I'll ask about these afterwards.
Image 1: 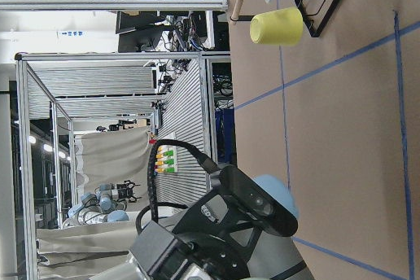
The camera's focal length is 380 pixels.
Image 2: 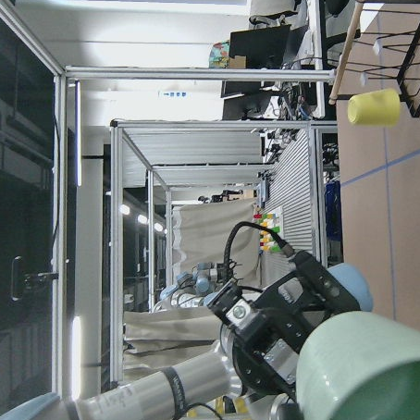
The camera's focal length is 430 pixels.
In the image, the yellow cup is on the right.
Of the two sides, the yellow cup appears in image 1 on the right.
